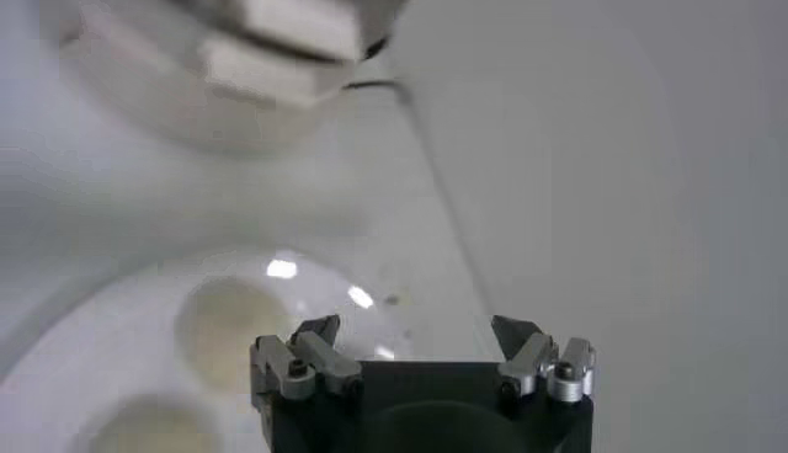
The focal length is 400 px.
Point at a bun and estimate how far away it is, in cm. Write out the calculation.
Position in the image: (228, 323)
Opposite edges: (196, 373), (257, 284)
Size in the image = √((257 - 196)² + (373 - 284)²) = 108 px
Real size ≈ 7.8 cm
Depth = focal length · real size / size in the image = 400 · 7.8 / 108 = 28.9 cm
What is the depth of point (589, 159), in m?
0.445
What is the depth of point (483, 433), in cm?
12.3
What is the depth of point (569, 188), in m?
0.464
